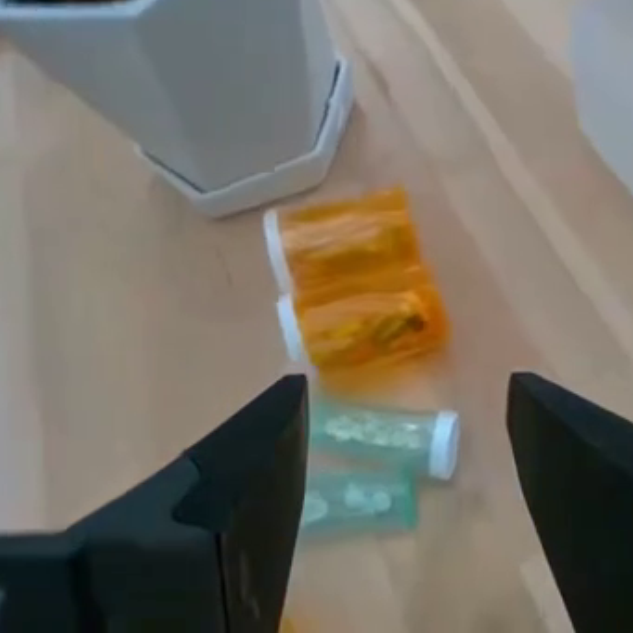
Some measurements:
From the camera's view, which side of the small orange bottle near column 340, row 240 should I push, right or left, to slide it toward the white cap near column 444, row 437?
left

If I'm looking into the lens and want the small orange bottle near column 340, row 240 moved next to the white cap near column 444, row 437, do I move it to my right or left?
left

